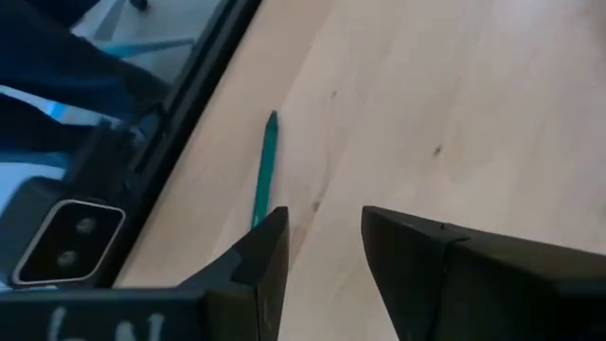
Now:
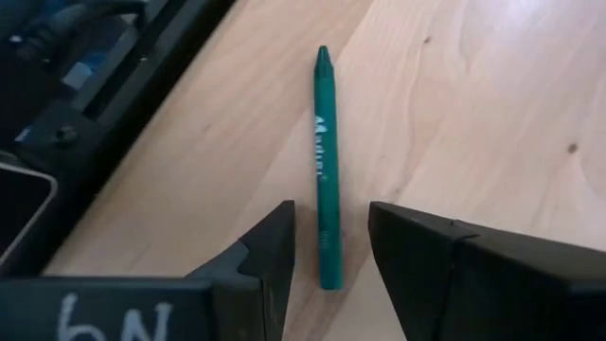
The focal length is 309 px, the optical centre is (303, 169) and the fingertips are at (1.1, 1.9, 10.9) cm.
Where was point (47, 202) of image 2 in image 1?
[121, 225]
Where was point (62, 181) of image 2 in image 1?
[127, 212]
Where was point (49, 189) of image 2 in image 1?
[121, 218]
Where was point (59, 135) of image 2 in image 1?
[124, 186]
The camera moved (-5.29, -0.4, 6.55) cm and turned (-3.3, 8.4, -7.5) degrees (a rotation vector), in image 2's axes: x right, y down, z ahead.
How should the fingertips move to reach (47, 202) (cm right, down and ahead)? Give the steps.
Same point in image 1: (121, 225)
Lens distortion: small
Without the rotation = (121, 225) rotated by (3.3, -8.4, 7.5) degrees = (50, 182)
Parallax in y = 182 - 202 = -20 px
Pixels from centre = 182 - 169 = 13 px
Depth = (focal length * move down - pixels from centre * move ahead) / parallax = (309 * (-0.4) - 13 * 6.55) / (-20) = (-123.6 - 85.15) / (-20) = -208.75 / (-20) = 10.4 cm
Right of the camera ~ -8.8 cm
Down from the camera ~ 1.1 cm
From the fingertips = (right, down, depth) - fingertips = (-8.8, 1.1, 10.4) - (1.1, 1.9, 10.9) = (-9.9, -0.8, -0.5) cm
Would the fingertips close on that exact spot? no
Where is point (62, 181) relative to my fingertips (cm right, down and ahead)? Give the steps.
Same point in image 1: (127, 212)
Lens distortion: small
Without the rotation = (127, 212) rotated by (3.3, -8.4, 7.5) degrees = (59, 169)
Parallax in y = 169 - 181 = -12 px
Pixels from centre = 169 - 169 = 0 px
Depth = (focal length * move down - pixels from centre * move ahead) / parallax = (309 * (-0.4) - 0 * 6.55) / (-12) = (-123.6 - 0) / (-12) = -123.6 / (-12) = 10.3 cm
Right of the camera ~ -8.2 cm
Down from the camera ~ 0.4 cm
From the fingertips = (right, down, depth) - fingertips = (-8.2, 0.4, 10.3) - (1.1, 1.9, 10.9) = (-9.3, -1.5, -0.6) cm
Would the fingertips close on that exact spot? no
